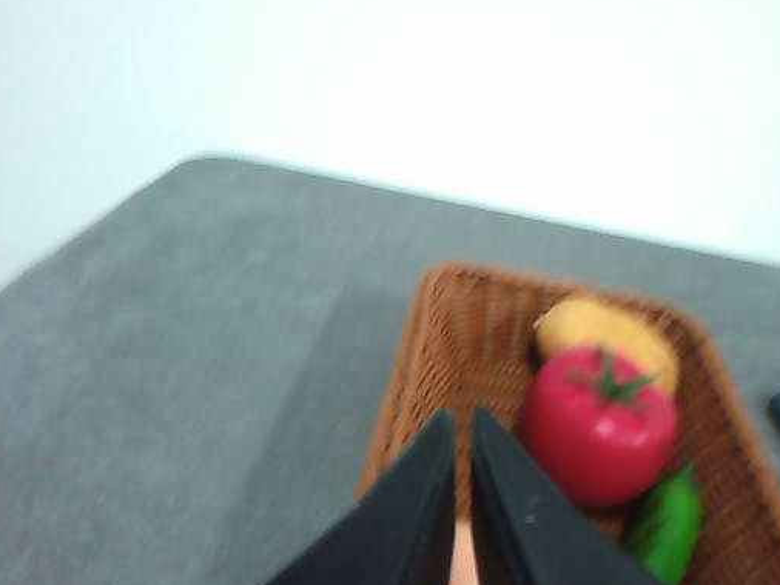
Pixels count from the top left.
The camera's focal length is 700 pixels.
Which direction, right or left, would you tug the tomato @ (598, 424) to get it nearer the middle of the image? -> left
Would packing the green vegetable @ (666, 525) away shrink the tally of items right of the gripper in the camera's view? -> yes
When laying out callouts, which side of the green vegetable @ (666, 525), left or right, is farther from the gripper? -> right
